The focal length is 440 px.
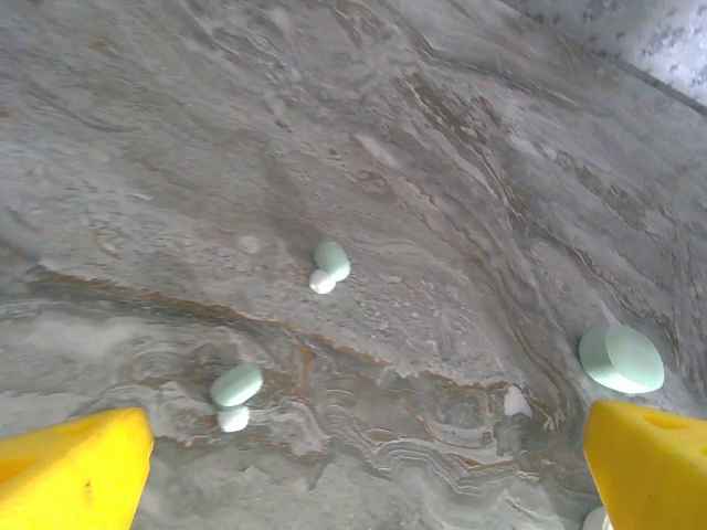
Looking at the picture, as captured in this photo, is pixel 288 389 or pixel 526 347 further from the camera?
pixel 526 347

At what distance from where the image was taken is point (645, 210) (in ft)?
1.397

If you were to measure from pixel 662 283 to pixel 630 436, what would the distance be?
382 mm

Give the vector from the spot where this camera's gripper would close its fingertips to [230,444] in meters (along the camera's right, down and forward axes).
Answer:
(-0.055, 0.040, 0.087)

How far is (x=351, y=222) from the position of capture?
25.3cm

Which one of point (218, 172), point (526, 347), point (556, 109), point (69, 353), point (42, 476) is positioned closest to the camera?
point (42, 476)

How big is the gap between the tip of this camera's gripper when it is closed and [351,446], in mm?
120

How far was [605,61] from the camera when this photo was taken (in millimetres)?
525

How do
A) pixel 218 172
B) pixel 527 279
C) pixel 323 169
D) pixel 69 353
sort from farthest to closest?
1. pixel 527 279
2. pixel 323 169
3. pixel 218 172
4. pixel 69 353

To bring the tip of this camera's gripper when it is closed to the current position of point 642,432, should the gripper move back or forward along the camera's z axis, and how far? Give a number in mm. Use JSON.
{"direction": "back", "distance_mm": 18}

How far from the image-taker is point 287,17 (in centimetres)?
29.5

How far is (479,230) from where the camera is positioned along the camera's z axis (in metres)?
0.301

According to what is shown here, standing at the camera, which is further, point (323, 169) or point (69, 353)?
point (323, 169)

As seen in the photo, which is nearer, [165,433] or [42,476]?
[42,476]

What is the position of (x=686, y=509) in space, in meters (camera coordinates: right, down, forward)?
(0.050, 0.037, 0.065)

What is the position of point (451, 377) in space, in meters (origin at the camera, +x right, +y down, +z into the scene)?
(0.052, 0.063, 0.243)

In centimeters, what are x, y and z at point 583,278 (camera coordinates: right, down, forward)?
(17.5, 1.0, 33.5)

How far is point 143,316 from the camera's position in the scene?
183 millimetres

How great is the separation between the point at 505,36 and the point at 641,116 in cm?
21.3

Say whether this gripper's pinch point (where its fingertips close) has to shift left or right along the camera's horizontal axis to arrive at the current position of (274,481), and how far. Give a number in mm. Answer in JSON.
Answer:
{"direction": "left", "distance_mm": 37}

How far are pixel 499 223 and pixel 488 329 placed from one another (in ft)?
0.281

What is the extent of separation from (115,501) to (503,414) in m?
0.217

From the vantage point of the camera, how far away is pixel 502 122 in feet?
1.202

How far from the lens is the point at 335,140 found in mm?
271

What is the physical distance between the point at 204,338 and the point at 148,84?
0.139m

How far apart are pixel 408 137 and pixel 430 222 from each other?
0.067m

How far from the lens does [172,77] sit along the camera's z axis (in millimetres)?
235
